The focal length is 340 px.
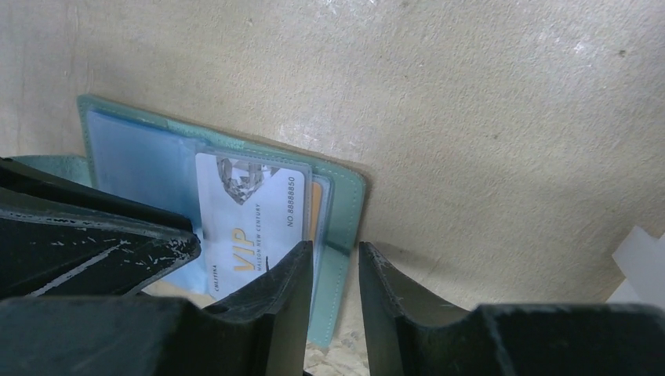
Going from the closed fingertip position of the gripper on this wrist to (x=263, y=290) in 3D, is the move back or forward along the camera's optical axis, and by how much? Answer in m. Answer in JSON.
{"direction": "back", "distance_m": 0.060}

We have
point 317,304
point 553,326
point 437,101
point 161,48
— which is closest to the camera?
point 553,326

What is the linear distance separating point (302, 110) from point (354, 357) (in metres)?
0.138

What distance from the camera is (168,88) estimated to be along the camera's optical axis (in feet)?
0.525

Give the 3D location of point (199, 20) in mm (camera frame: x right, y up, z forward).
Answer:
(-59, 72, 142)

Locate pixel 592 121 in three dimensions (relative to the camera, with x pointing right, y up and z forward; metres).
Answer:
(0.084, 0.023, 0.111)

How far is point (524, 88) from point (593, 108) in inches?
0.88

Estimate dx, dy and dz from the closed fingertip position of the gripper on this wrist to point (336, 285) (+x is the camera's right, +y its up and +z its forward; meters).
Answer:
(0.001, -0.021, 0.024)

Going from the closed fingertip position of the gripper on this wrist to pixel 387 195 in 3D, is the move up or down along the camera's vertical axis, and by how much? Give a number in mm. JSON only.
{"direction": "up", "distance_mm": 25}

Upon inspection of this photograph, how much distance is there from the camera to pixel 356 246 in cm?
16.0

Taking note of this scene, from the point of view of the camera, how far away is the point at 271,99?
0.476 ft

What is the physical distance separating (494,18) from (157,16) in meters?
0.137

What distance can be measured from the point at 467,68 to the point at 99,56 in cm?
17.2

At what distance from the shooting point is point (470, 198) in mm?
134

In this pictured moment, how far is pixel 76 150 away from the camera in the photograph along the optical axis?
19.8 cm

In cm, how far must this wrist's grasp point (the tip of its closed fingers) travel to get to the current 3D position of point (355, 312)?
4.8

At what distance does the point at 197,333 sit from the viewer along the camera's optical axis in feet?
0.120

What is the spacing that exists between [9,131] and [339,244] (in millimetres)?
223

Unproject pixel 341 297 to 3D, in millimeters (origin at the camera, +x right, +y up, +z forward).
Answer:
(1, -54, 175)

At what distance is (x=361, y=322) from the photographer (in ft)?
0.586

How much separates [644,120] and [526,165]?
0.035 m

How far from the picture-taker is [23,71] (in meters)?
0.187

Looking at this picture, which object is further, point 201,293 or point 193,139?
point 201,293

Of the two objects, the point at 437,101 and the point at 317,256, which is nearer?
the point at 437,101

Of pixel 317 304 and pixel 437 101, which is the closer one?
pixel 437 101

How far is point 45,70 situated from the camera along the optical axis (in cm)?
18.1

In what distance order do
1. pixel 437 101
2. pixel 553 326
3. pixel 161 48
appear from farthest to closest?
pixel 161 48, pixel 437 101, pixel 553 326
